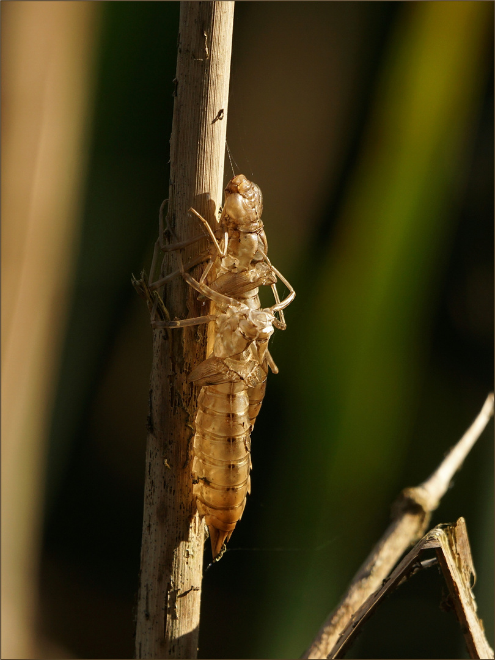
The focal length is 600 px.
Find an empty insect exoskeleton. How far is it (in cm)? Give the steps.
Location: (230, 354)
Edges: (220, 554), (241, 174)
Apparent span = sqrt((241 - 220)**2 + (554 - 174)**2) = 381 px
True span ~ 4.5 cm
Distance from the camera = focal length * true span / apparent span = 600 * 4.5 / 381 = 7.1 cm
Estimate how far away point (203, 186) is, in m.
0.07
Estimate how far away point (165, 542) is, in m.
0.07
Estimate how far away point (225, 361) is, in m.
0.07
